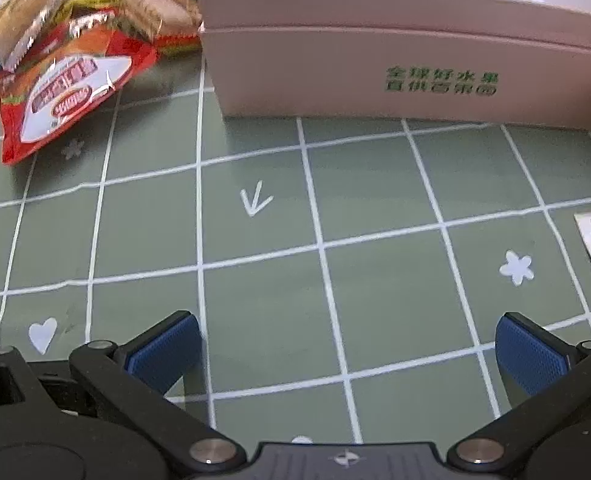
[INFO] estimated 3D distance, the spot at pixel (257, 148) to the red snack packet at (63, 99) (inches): 4
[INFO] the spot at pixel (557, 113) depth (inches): 7
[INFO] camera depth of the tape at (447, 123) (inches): Not in this picture
